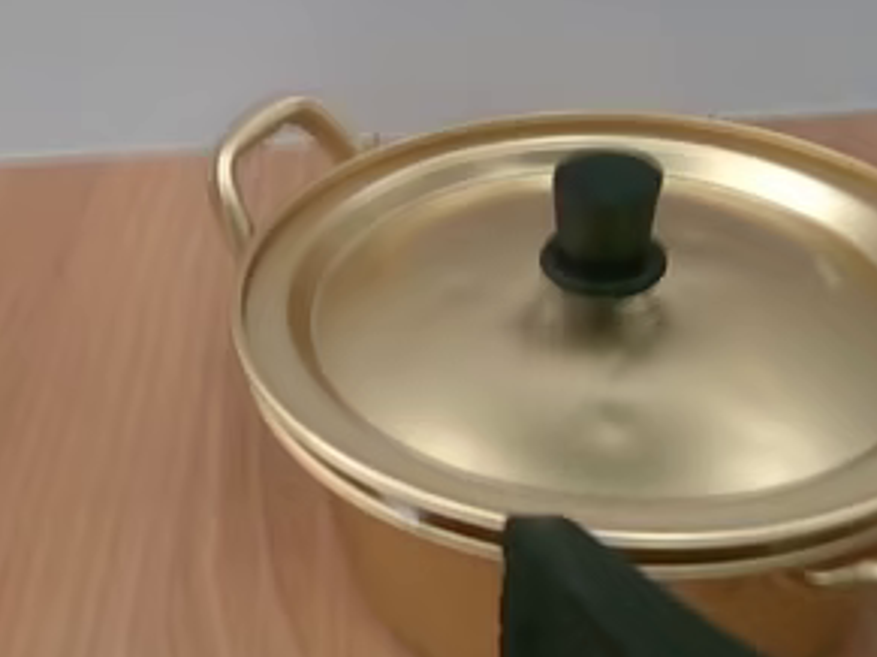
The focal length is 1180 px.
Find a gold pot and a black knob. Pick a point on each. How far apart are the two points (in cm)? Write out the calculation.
Gold pot: at (706, 339), depth ≈ 24.3 cm
Black knob: at (607, 254), depth ≈ 25.3 cm
Difference in the image plane ≈ 2.5 cm
Depth difference = 25.3 − 24.3 = 1.0 cm
Straight-line distance = √(difference in the image plane² + depth difference²) = √(2.5² + 1.0²) = 2.7 cm
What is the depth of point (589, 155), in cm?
25.7
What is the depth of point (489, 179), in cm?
31.3
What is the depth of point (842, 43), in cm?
46.2
